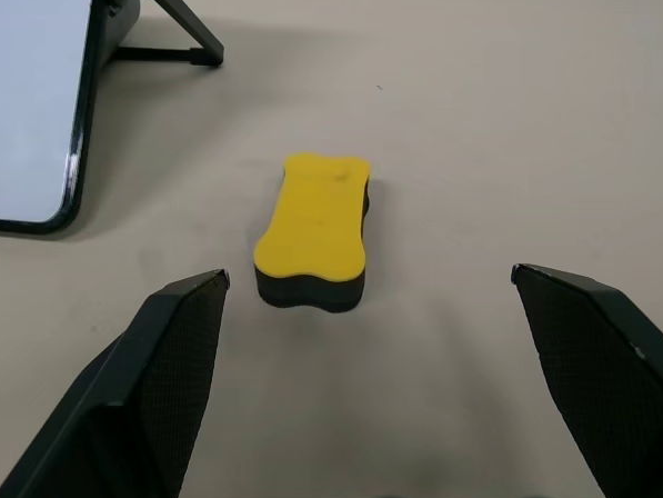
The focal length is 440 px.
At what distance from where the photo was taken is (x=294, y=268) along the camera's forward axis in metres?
0.137

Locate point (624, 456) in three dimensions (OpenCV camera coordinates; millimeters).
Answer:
(45, 32, 68)

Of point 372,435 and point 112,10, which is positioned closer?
point 372,435

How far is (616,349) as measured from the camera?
68mm

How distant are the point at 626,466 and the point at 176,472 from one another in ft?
0.231

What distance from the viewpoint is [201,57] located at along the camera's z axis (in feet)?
0.743

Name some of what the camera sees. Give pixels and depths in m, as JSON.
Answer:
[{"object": "eraser", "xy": [313, 229], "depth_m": 0.148}]

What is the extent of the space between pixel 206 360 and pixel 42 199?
0.115 meters

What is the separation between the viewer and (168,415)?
0.068 m

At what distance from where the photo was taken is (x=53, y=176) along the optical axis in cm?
15.9

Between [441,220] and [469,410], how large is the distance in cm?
7.5

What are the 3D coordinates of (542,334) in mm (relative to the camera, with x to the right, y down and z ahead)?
(45, 18, 93)

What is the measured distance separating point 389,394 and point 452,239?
0.067 meters

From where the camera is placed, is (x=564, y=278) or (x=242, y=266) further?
(x=242, y=266)

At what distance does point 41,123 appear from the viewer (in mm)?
161

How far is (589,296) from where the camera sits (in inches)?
2.98

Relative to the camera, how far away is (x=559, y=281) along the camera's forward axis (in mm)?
85

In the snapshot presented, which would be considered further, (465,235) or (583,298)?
(465,235)
